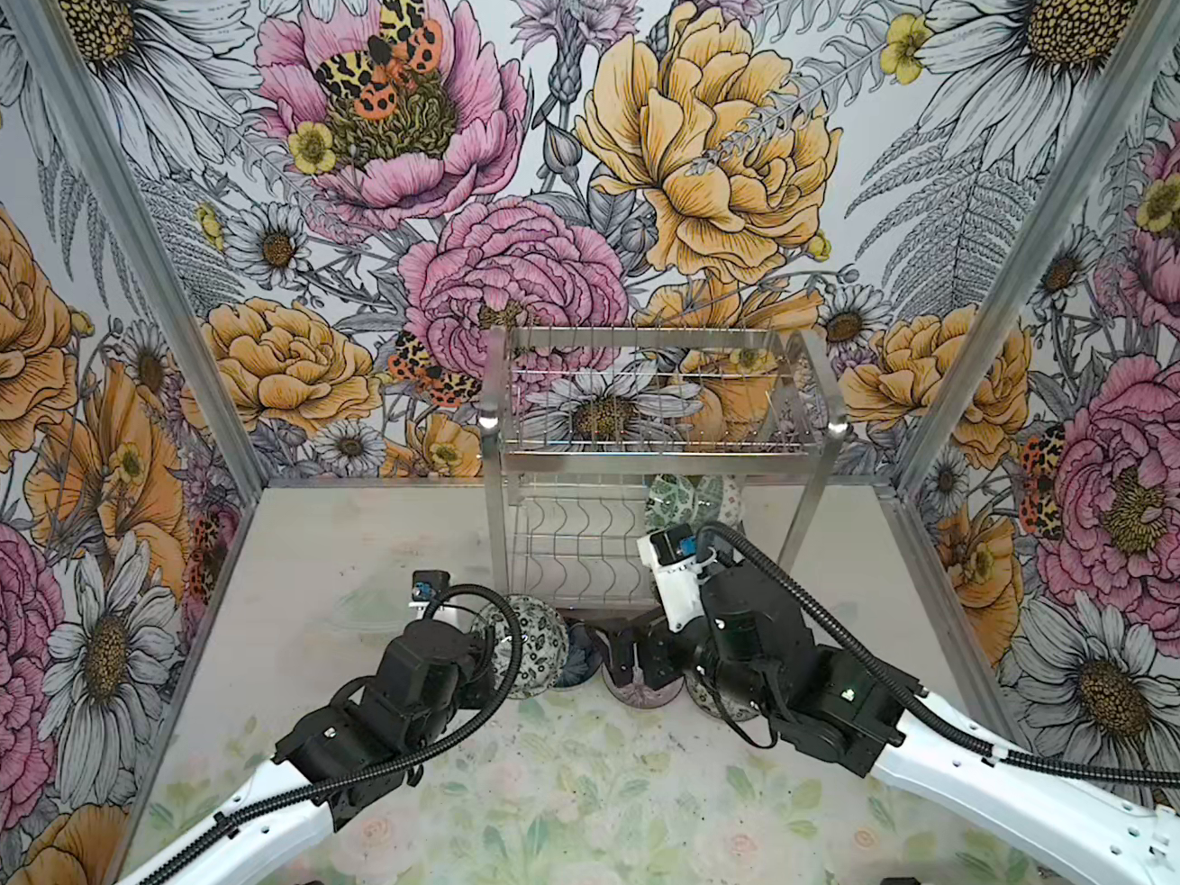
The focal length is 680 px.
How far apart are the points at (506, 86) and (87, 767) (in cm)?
94.7
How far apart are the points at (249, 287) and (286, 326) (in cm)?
7.1
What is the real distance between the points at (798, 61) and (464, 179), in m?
0.415
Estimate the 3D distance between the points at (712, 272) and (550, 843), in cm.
80.0
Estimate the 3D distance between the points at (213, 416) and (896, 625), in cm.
112.7
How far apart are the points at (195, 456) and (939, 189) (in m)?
1.126
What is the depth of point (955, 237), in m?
0.940
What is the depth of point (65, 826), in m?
0.783
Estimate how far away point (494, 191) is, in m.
0.885
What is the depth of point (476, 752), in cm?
91.2
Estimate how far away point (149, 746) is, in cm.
94.6
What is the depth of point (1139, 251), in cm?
79.0
